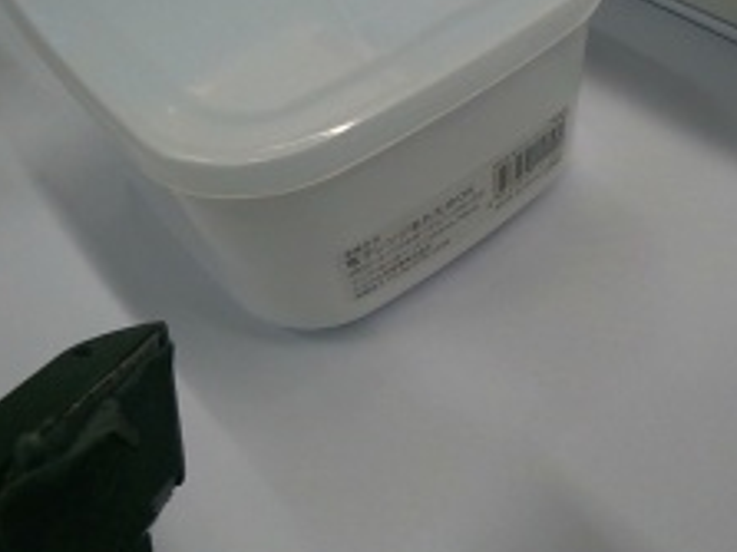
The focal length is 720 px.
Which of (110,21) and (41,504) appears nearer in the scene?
(41,504)

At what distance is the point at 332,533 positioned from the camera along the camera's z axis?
0.15 meters

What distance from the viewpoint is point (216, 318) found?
0.19 m

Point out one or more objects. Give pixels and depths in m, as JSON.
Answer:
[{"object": "container", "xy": [325, 97], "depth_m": 0.135}]

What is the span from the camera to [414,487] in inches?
6.08

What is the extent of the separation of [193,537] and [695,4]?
0.708 ft

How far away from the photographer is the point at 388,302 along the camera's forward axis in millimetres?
186

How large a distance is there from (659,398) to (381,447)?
6.4 cm

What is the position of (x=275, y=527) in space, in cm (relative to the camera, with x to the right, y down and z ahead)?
(-2.0, 5.4, 15.5)

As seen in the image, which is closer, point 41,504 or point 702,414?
point 41,504

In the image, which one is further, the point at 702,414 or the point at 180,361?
the point at 180,361

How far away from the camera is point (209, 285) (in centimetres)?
19.9

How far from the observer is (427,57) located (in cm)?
13.9

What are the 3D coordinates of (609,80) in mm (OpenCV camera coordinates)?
(77, -62, 224)

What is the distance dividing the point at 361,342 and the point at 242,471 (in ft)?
0.14

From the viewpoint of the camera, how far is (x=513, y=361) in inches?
6.65

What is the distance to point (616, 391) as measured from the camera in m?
0.16

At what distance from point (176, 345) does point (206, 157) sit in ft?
0.24
